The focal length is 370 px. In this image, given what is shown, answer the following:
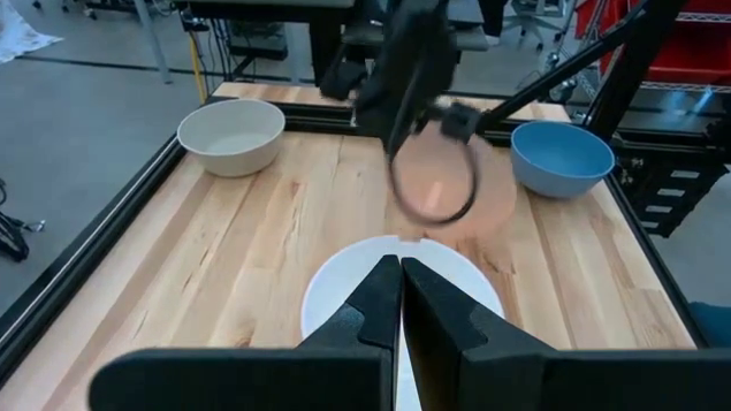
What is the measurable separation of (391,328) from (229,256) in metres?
0.472

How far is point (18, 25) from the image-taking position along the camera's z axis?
3.307 metres

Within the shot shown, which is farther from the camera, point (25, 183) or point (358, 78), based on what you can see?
point (25, 183)

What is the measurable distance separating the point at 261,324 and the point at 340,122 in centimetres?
42.2

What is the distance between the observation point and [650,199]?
0.729 m

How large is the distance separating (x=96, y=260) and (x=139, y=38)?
147.61 inches

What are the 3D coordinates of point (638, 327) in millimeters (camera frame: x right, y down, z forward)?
(318, 142, 427)

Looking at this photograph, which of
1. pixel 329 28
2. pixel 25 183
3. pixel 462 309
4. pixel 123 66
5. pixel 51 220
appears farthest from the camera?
pixel 123 66

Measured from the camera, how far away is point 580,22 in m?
2.732

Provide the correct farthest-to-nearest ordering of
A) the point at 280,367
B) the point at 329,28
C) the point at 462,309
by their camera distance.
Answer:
the point at 329,28 → the point at 462,309 → the point at 280,367

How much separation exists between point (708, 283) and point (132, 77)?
369.0 centimetres

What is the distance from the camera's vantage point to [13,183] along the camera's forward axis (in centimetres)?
190.1

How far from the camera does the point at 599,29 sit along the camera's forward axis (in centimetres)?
238.3

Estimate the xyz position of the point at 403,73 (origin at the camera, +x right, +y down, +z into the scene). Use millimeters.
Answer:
(33, -114, 321)

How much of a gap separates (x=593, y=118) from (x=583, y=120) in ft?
0.280

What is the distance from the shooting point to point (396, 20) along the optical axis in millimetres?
303

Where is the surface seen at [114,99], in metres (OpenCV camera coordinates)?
(-1.733, -0.731, 2.566)

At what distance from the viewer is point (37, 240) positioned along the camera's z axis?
5.317 ft

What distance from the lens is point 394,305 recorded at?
0.073 metres

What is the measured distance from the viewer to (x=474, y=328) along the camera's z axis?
2.52 inches

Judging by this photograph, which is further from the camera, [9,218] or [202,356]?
[9,218]

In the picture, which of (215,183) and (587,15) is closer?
(215,183)

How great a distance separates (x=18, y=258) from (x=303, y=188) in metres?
1.562
